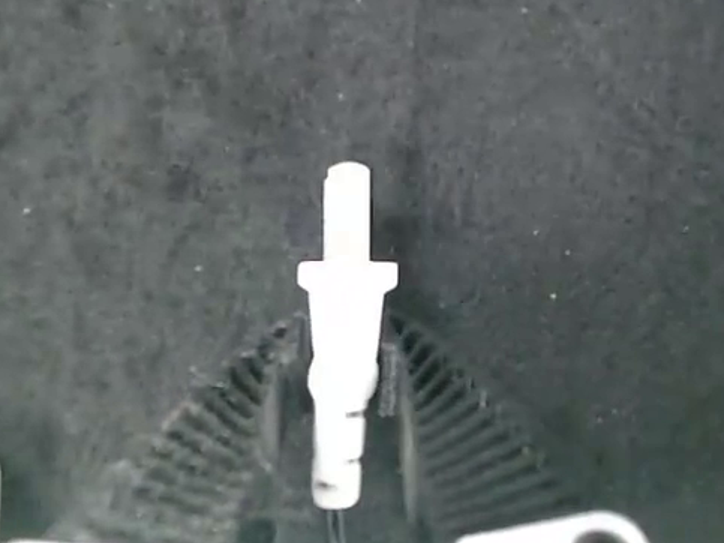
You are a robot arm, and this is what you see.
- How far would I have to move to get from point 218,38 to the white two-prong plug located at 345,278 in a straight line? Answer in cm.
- Approx. 4.7 centimetres
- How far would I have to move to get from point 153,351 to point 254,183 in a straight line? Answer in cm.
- Approx. 3.5 centimetres
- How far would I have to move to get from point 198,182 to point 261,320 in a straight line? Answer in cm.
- Approx. 2.7 centimetres
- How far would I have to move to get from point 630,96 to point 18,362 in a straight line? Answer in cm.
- Approx. 11.8 centimetres
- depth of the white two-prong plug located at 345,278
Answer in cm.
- Approx. 10.9 centimetres
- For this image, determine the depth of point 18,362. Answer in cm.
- Approx. 12.6 centimetres
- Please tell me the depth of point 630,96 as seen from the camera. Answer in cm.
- Approx. 11.7 centimetres
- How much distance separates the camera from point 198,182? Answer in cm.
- Approx. 12.0 centimetres
